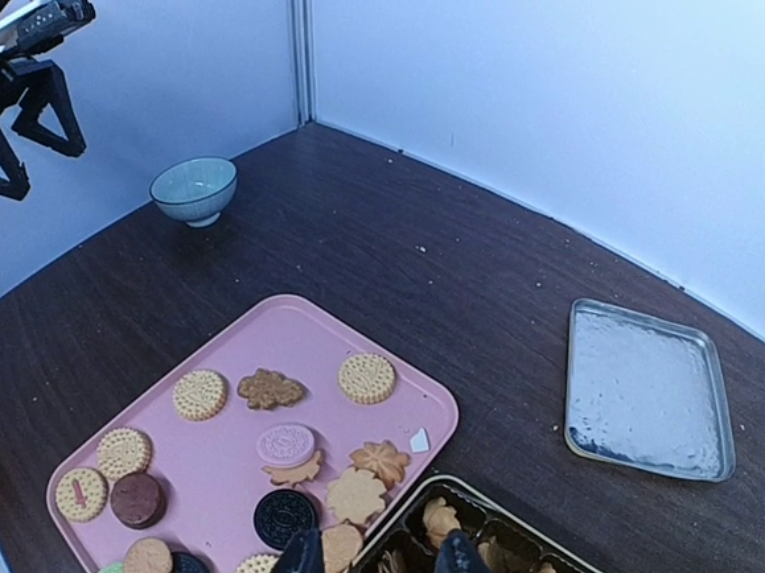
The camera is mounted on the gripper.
Prompt: Should a stitched panorama frame go on the right or left edge to reveal more space on the black cookie @ <284, 511>'s side of the gripper?
Response: Left

Prompt: Where, left or right, would the pink tray @ <205, 461> be in a top-bottom flipped copy of the picture?
Response: Left

Prompt: With the gripper at the image centre, which of its sides is more likely to bump the pink tray @ <205, 461>, right or left?
Response: Left

